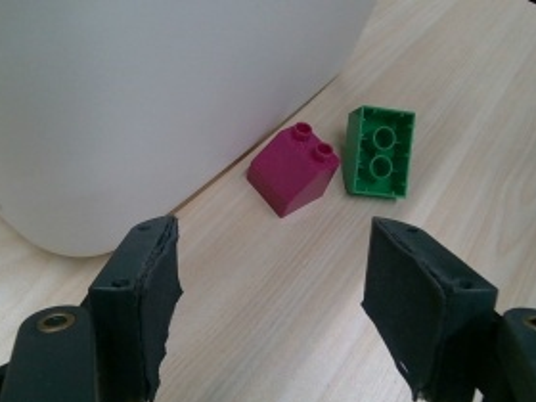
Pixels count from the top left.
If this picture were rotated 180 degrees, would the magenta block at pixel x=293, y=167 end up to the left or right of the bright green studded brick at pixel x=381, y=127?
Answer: right
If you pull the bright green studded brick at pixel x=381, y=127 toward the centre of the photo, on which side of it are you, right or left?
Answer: left
